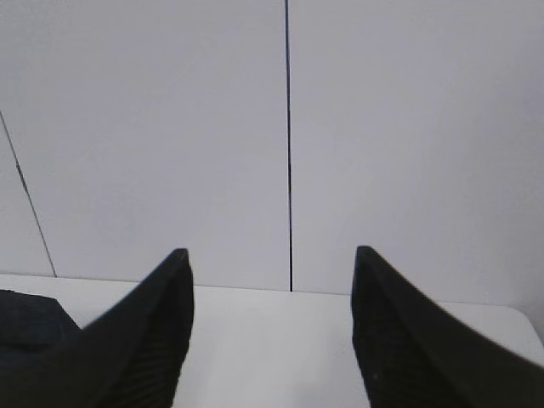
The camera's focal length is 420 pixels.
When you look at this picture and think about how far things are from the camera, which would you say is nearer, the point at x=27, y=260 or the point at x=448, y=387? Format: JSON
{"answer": "point at x=448, y=387"}
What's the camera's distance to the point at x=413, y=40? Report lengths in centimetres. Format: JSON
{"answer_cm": 45.8}
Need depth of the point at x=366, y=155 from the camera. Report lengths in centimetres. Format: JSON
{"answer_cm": 53.0}
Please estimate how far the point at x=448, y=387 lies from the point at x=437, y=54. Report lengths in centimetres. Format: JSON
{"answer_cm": 46.5}
